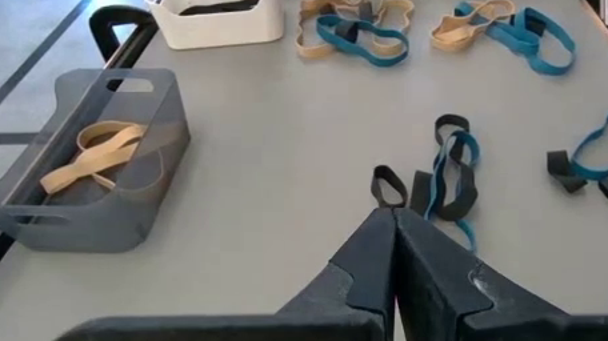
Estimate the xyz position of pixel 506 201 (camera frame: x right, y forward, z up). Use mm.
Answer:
(200, 409, -31)

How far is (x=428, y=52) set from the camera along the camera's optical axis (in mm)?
598

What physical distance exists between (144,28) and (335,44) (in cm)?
31.1

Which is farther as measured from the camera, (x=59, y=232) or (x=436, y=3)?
(x=436, y=3)

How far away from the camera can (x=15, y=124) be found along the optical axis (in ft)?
6.596

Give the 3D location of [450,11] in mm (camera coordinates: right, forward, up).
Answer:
(237, 668, 258)

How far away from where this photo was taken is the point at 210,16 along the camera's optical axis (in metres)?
0.629

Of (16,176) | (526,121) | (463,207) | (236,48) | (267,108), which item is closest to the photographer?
(463,207)

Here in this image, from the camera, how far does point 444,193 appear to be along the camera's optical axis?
416 millimetres

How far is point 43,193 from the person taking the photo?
0.466 m

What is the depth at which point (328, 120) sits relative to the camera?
523mm

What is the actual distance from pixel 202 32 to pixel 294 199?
33.8 centimetres

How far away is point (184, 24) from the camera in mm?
639

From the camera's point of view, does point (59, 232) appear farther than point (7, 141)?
No

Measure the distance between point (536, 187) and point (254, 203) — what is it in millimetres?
289

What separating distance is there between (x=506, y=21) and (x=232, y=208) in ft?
1.620

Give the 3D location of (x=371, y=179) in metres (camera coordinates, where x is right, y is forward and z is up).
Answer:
(0.072, 0.453, -0.009)

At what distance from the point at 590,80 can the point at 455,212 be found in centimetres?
30.1

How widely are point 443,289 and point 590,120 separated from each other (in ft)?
1.699

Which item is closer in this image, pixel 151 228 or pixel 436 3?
pixel 151 228

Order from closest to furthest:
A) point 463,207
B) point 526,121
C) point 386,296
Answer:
1. point 386,296
2. point 463,207
3. point 526,121

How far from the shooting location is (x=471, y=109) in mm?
506

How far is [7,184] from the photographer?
430 millimetres
